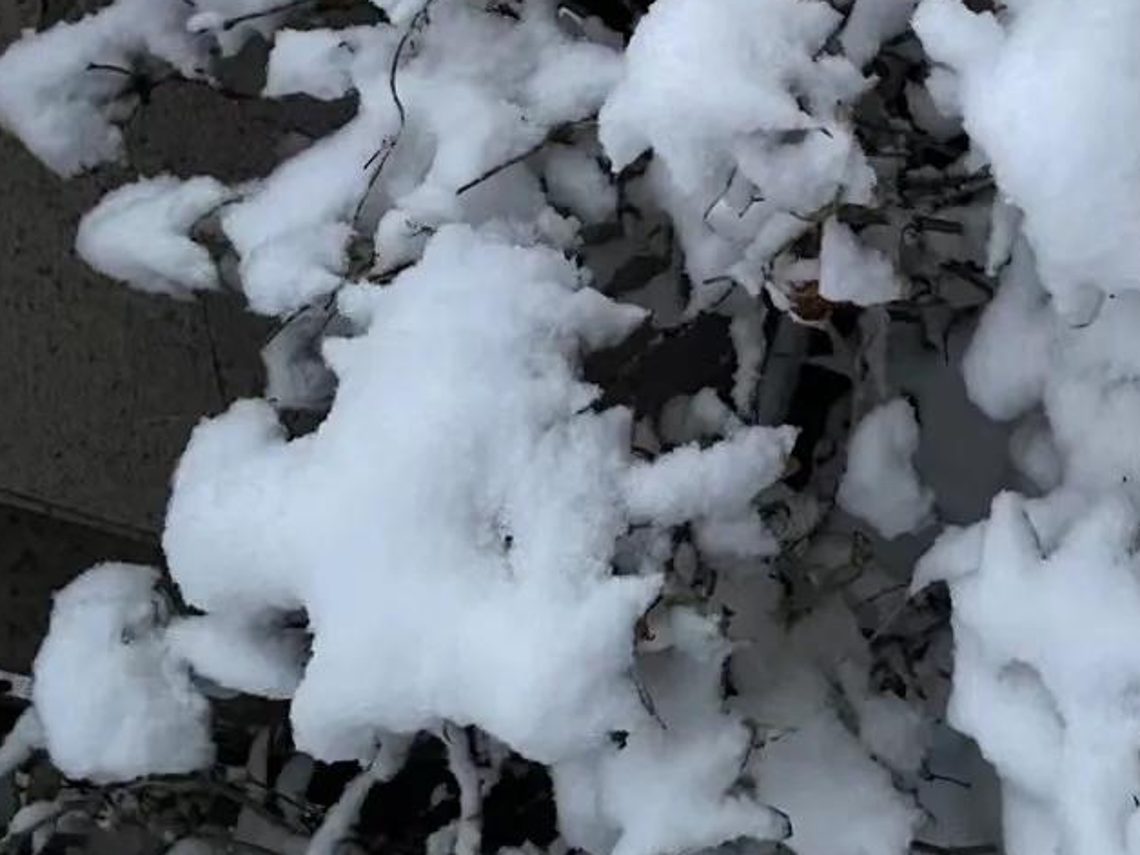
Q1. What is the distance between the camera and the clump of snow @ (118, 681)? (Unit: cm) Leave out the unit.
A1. 125.4

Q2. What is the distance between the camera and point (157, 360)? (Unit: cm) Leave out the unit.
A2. 155.9

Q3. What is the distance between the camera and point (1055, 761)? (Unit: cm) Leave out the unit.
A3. 114.6

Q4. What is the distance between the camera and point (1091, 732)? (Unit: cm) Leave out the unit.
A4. 112.3

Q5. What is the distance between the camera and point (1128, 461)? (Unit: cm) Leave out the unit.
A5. 119.9

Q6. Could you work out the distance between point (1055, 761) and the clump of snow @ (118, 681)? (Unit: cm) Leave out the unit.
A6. 40.4

